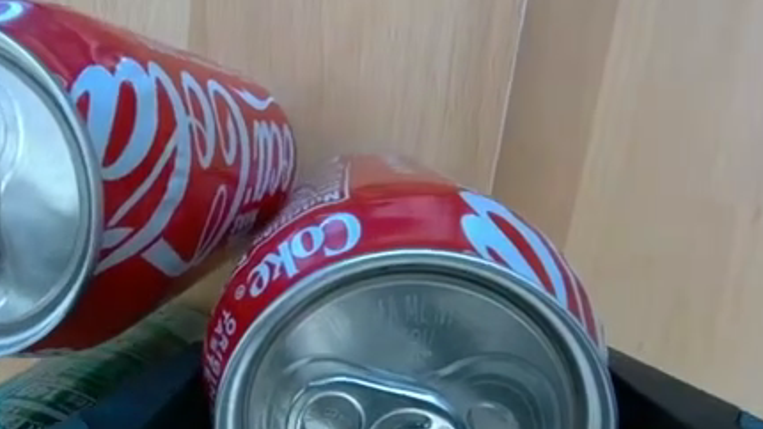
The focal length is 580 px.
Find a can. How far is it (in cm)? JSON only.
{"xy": [407, 374], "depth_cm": 7.7}
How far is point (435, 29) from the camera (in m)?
0.189
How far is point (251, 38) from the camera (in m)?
0.199
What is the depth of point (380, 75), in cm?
19.5
